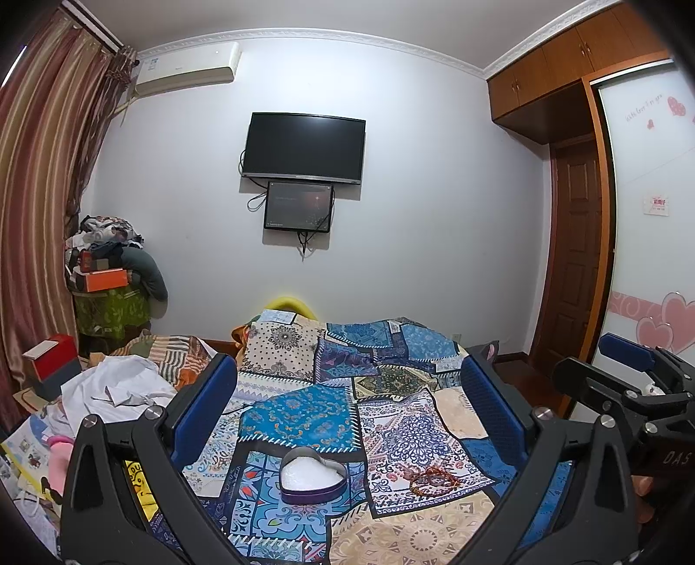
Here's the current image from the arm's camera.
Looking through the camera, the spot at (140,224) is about 1.4 m away.
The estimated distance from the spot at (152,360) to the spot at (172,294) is 0.8 m.
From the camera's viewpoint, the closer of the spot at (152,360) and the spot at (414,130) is the spot at (152,360).
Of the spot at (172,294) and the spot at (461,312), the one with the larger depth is the spot at (461,312).
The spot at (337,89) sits 1.5 m from the camera.
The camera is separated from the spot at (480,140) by 1.7 m.
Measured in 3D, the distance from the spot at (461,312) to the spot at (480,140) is 1.4 m.
